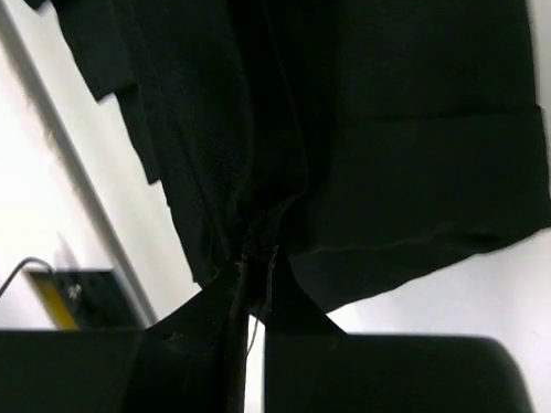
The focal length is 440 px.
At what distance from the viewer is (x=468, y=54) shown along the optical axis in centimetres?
15.9

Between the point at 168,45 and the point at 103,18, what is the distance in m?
0.075

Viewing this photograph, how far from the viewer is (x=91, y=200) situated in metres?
0.307

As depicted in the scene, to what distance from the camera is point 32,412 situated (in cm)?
3.1

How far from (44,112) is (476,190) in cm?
26.1

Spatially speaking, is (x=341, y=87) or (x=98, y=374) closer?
(x=98, y=374)

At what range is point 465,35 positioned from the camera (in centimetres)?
15.7

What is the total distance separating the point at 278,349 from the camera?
0.035 metres

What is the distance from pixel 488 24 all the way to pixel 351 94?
56 millimetres

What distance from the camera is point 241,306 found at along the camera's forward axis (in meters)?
0.093

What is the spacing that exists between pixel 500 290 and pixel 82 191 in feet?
0.881

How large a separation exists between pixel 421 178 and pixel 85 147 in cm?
21.6

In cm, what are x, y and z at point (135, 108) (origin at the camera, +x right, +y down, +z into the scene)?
(-7.8, -5.4, 23.9)

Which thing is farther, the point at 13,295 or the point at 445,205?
the point at 13,295

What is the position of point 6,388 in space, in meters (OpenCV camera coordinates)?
(-0.020, 0.013, 0.032)

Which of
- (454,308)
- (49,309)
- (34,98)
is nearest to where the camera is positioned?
(454,308)

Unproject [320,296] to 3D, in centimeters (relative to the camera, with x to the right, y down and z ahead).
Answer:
(2.5, 4.9, 23.8)

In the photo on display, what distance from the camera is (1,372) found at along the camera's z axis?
3.2 centimetres

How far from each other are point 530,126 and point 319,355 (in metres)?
0.164

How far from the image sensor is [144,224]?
0.299 m

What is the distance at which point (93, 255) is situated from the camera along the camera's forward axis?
335mm

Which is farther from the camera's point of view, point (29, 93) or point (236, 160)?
point (29, 93)

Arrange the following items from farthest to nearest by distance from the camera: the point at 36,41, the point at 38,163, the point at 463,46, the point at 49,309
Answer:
the point at 49,309, the point at 38,163, the point at 36,41, the point at 463,46
